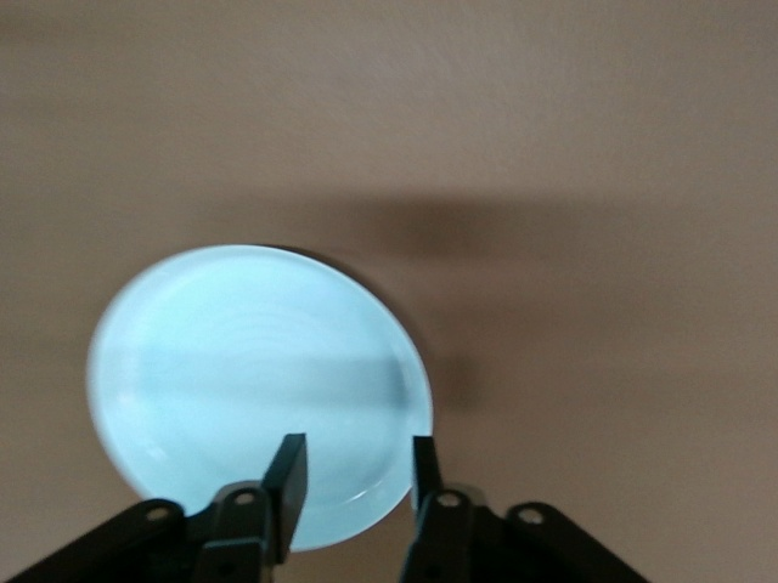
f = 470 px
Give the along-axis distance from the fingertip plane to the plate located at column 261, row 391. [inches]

Only counting the approach direction, the plate located at column 261, row 391 is forward of the fingertip plane by 4.1 in.

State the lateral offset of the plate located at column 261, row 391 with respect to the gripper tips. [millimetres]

The left/right gap between the gripper fingers and the plate located at column 261, row 391 measures 62 mm left.

